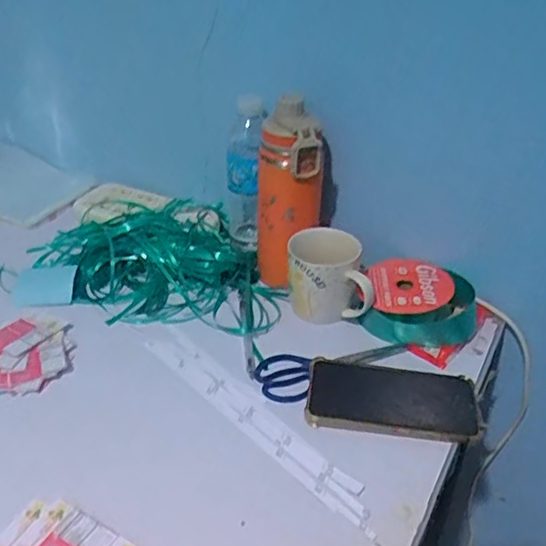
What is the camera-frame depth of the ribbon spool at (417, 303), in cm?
67.3
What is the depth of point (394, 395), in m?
0.573
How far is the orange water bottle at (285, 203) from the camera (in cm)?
69.4
